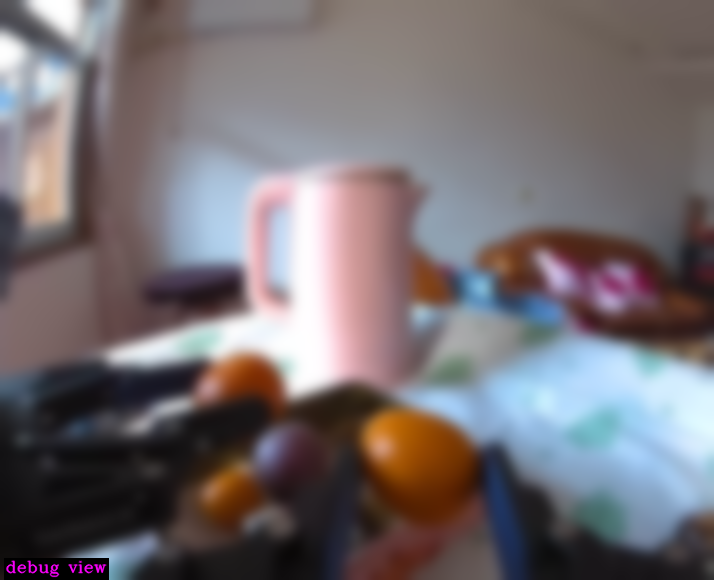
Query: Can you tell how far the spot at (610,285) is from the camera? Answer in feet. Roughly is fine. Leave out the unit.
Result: 7
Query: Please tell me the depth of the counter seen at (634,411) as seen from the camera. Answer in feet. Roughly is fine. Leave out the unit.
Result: 1
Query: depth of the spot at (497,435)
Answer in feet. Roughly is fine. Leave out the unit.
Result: 1
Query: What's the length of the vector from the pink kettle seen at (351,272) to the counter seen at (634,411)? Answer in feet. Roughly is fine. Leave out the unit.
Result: 1
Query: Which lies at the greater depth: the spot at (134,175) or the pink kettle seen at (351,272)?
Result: spot at (134,175)
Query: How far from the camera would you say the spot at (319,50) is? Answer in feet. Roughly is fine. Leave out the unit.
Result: 7
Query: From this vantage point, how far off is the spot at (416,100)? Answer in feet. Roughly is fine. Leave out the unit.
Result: 8
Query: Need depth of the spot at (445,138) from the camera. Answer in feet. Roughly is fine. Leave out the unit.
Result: 8
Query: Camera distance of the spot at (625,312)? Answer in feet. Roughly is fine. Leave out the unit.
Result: 7
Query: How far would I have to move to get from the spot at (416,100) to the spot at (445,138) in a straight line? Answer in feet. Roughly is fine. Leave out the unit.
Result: 1
